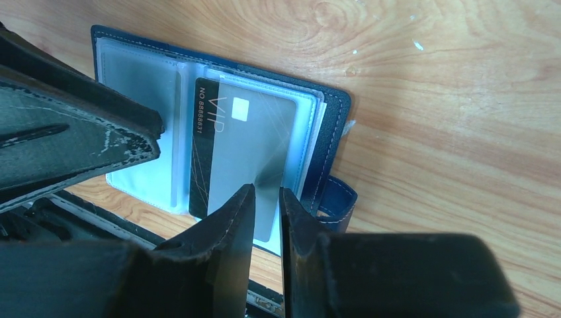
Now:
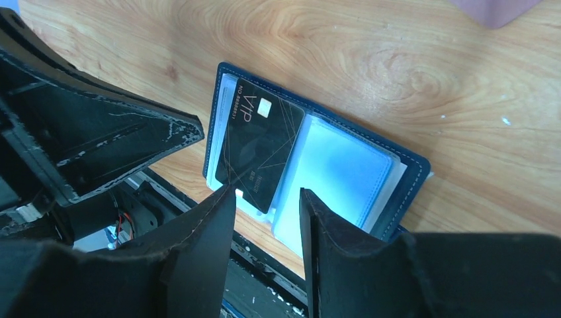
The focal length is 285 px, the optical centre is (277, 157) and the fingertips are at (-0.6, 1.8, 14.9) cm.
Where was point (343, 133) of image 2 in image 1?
[251, 80]
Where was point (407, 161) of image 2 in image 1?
[326, 97]
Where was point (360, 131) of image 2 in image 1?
[270, 76]
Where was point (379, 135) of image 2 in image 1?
[291, 78]
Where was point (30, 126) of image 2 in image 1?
out of view
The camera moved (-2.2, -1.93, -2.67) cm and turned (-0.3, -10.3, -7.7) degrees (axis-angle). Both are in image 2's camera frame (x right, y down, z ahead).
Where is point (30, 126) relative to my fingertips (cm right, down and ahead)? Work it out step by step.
Match in image 1: out of view, so can't triangulate
Depth by eye ≈ 13.4 cm
Right of the camera ≈ -11.8 cm
Down from the camera ≈ -1.5 cm
Offset = (right, down, depth) − fingertips = (-11.8, -1.5, 13.4) − (-0.6, 1.8, 14.9) = (-11.2, -3.3, -1.5) cm
Between the fingers? no
